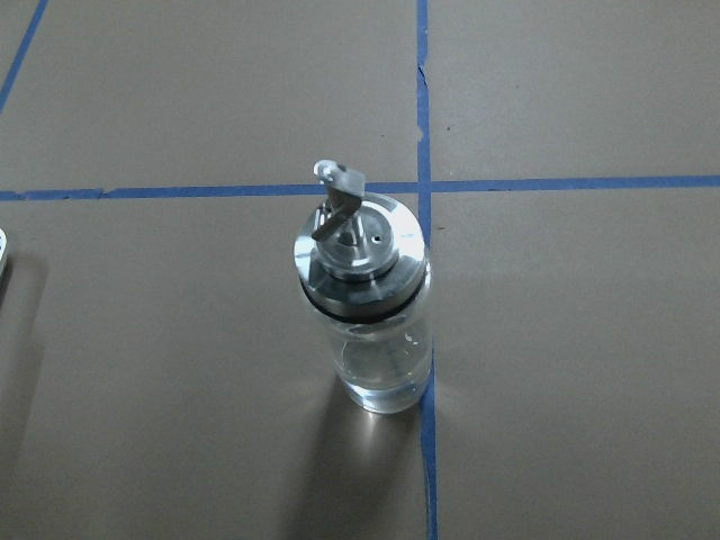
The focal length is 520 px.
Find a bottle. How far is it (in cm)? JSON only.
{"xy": [361, 252], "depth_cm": 19.2}
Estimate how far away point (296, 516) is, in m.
0.312
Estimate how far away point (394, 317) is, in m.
0.206
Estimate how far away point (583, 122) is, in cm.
42.4
